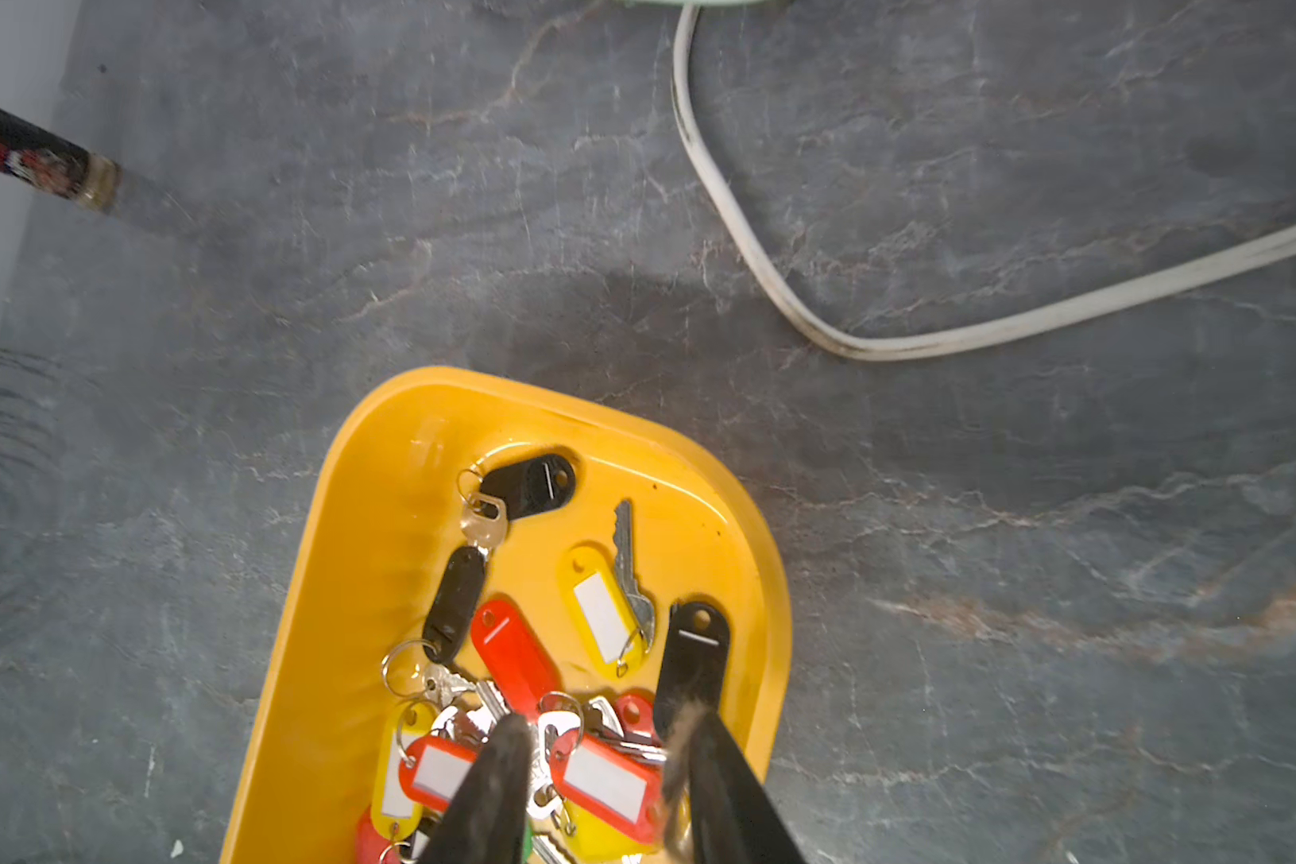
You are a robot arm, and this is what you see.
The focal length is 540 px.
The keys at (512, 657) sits 9 in from the camera.
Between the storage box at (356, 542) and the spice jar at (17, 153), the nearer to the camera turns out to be the storage box.
